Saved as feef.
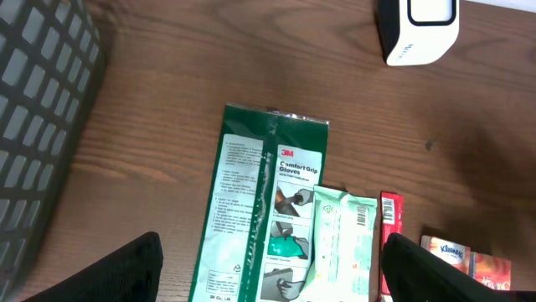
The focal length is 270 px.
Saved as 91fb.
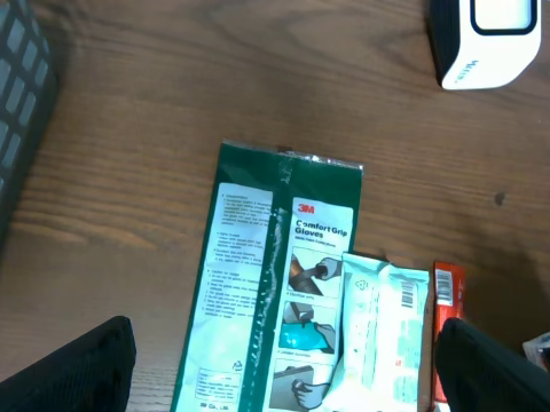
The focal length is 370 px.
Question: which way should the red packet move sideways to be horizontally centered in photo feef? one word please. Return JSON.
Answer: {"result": "left"}

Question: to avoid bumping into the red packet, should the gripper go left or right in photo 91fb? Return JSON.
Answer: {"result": "left"}

